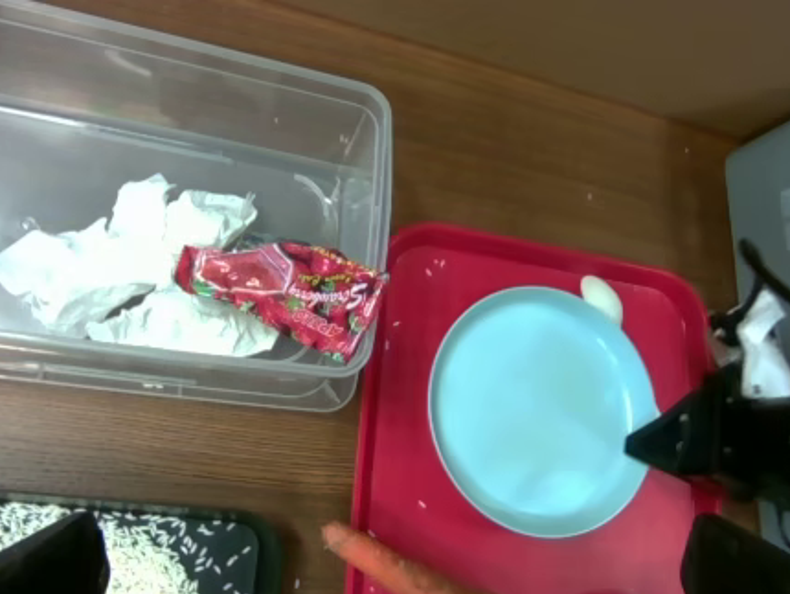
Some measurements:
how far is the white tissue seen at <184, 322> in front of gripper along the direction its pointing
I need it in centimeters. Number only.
27.3
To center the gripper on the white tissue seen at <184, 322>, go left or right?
left
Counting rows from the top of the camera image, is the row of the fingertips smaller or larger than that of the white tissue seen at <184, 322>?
larger
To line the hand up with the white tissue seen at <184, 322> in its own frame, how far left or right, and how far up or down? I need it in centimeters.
left 13.7, down 8.9
